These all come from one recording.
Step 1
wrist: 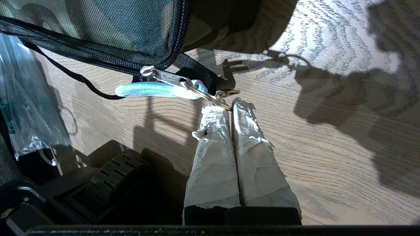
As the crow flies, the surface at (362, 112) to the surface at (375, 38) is 0.076 m.
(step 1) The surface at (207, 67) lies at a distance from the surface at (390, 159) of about 0.245 m.
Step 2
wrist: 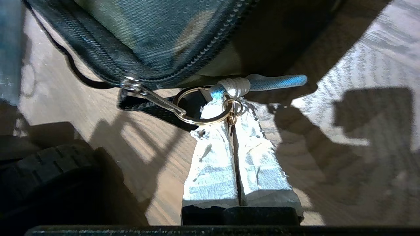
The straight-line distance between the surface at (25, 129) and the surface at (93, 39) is 0.609 m.
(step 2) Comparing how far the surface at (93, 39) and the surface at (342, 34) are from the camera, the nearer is the surface at (93, 39).
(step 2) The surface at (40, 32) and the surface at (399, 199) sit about 0.636 m from each other.
